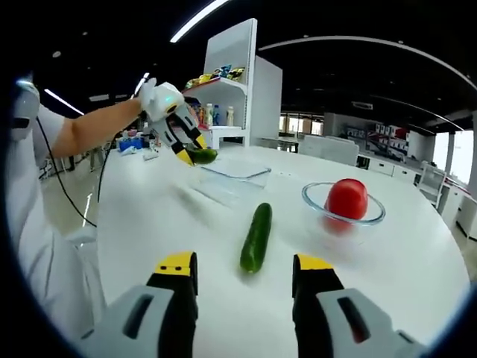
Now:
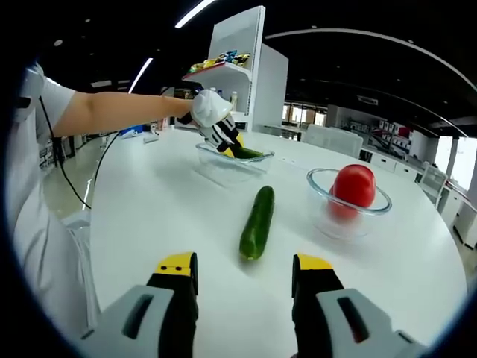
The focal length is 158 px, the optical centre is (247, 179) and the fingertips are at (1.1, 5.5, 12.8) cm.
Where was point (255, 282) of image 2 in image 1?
[255, 293]
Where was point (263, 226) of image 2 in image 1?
[261, 242]
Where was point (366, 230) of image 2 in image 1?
[362, 239]
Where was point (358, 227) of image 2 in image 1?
[354, 236]
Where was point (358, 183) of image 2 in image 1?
[349, 197]
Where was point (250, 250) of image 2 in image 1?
[250, 264]
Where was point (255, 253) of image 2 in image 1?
[254, 266]
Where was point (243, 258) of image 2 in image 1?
[243, 272]
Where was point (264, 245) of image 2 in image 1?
[263, 258]
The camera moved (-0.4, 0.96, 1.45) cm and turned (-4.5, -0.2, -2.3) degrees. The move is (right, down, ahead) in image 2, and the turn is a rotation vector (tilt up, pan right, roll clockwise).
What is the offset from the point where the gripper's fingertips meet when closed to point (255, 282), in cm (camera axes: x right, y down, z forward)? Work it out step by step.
In image 1: (255, 293)
Lens distortion: too large to triangulate
Depth ~ 13.7 cm
Right of the camera ~ 0.8 cm
Down from the camera ~ 10.6 cm
Offset = (right, down, depth) - fingertips = (0.8, 10.6, 13.7) - (1.1, 5.5, 12.8) = (-0.3, 5.1, 0.9) cm
Between the fingers? no
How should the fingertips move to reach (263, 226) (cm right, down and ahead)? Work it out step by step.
In image 1: (261, 242)
Lens distortion: small
Without the rotation = (261, 242) rotated by (4.5, 0.2, 2.3) degrees = (259, 229)
Disparity in x = 259 - 263 = -4 px, too small to triangulate
Depth ~ 18.5 cm
Right of the camera ~ 1.9 cm
Down from the camera ~ 5.8 cm
Offset = (right, down, depth) - fingertips = (1.9, 5.8, 18.5) - (1.1, 5.5, 12.8) = (0.8, 0.3, 5.7) cm
Between the fingers? no
